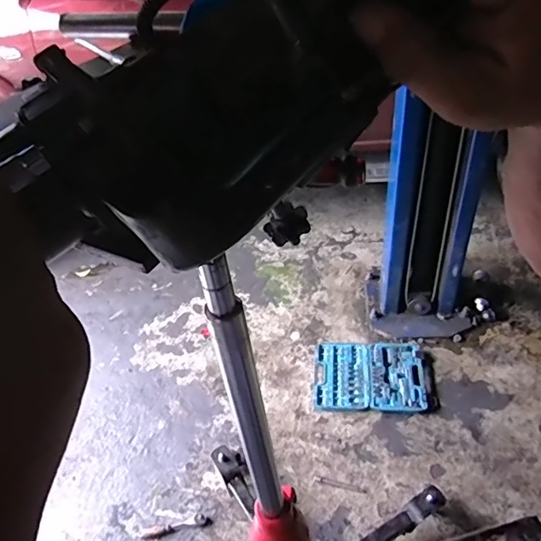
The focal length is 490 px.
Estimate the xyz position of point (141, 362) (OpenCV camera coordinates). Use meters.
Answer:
(-0.494, 0.351, 1.903)

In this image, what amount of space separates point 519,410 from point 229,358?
1389 millimetres

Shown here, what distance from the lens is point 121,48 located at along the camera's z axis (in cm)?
48.1

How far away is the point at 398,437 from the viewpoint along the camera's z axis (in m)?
1.58

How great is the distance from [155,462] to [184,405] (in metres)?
0.21

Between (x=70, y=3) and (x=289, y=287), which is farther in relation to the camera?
(x=289, y=287)

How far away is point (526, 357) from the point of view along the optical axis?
5.623 feet

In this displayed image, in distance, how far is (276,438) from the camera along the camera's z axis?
1641 millimetres

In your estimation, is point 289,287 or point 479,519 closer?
point 479,519

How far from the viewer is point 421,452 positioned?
1529mm

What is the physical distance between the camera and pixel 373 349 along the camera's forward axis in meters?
1.79

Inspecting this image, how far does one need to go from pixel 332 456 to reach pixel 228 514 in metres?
0.36

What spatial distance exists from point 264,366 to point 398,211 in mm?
756

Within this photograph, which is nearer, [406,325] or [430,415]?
[430,415]

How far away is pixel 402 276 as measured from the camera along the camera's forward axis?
5.807 ft

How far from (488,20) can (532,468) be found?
1.60m

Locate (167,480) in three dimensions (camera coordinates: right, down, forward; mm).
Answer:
(-324, 666, 1585)

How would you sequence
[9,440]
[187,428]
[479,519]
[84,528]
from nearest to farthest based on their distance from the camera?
[9,440]
[479,519]
[84,528]
[187,428]

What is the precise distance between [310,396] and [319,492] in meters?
0.32

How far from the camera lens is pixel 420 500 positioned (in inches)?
52.65

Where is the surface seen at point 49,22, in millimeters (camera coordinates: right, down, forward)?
(-879, -990, 1929)

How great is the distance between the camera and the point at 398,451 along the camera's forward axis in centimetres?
154.6

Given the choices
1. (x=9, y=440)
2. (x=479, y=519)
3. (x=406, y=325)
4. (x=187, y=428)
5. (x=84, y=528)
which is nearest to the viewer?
(x=9, y=440)
